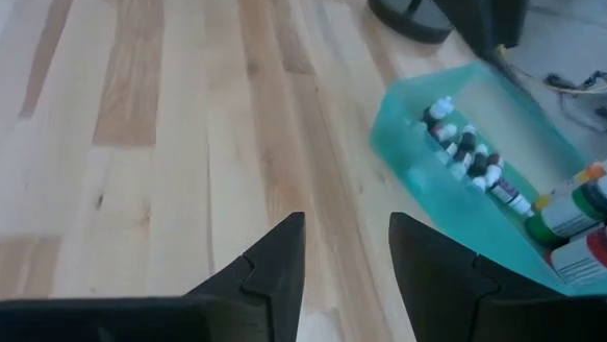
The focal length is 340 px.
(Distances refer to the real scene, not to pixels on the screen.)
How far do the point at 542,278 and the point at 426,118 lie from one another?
212mm

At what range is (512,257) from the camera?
26.1 cm

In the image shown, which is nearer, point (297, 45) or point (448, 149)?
point (448, 149)

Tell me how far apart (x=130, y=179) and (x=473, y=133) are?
1.218 ft

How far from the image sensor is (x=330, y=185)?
0.311m

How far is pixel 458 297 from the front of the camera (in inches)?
2.49

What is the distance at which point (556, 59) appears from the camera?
9.048 feet

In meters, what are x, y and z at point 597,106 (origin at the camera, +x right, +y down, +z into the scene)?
(2.265, -0.494, 2.497)

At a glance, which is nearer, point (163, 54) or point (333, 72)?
point (163, 54)

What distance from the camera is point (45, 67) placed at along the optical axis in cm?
30.1

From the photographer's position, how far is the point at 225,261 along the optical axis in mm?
245

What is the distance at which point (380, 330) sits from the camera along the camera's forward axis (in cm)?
24.6

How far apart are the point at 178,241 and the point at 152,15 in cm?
27.6

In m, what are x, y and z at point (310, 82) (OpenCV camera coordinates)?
(0.009, -0.102, 0.389)

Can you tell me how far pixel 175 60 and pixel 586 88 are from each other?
10.897 feet

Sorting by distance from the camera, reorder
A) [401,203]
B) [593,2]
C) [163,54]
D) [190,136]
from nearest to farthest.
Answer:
[190,136], [401,203], [163,54], [593,2]

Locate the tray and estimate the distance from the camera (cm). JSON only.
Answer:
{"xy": [424, 180], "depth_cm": 30.9}

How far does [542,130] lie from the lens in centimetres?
37.3
